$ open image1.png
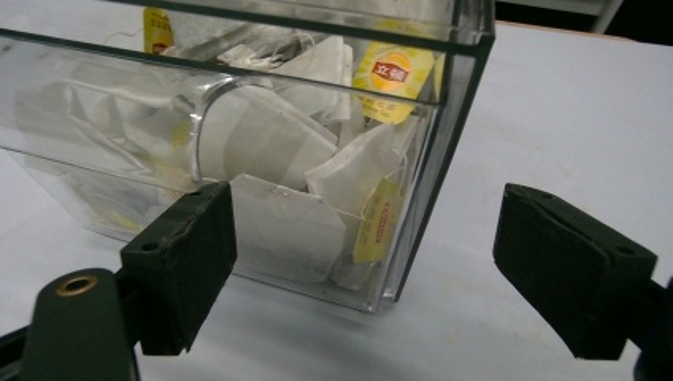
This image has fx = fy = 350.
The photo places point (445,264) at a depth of 0.159 m.
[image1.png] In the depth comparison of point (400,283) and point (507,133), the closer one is point (400,283).
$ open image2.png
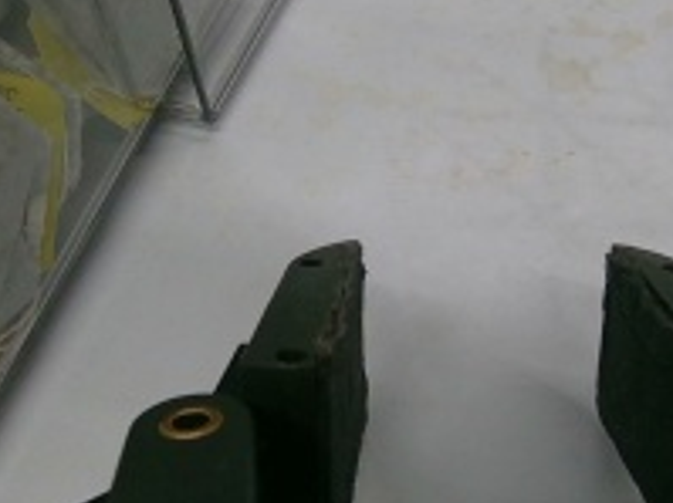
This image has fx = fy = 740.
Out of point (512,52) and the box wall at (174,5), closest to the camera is the box wall at (174,5).
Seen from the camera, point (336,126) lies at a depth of 0.149 m.
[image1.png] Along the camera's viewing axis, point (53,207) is 0.173 m out.
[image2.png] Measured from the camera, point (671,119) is 0.144 m away.
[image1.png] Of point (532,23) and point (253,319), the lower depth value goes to point (253,319).
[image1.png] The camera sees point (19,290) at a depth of 0.145 m.
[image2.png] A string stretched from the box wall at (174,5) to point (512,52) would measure 0.073 m.
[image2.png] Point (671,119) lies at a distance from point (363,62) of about 0.065 m.
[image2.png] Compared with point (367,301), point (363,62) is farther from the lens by 0.032 m.
